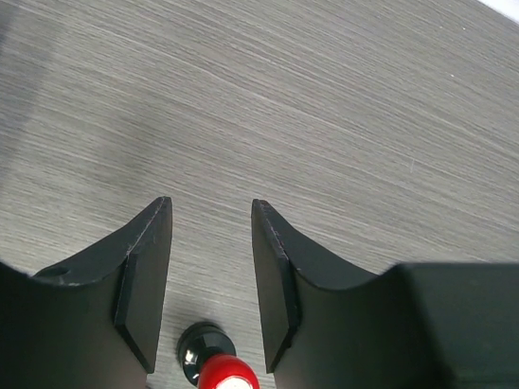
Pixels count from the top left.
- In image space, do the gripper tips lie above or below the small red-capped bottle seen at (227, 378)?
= above
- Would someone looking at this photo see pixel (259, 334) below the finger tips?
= yes
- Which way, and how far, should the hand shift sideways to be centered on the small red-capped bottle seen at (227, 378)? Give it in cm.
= right 1
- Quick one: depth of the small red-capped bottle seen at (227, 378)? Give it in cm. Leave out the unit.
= 21
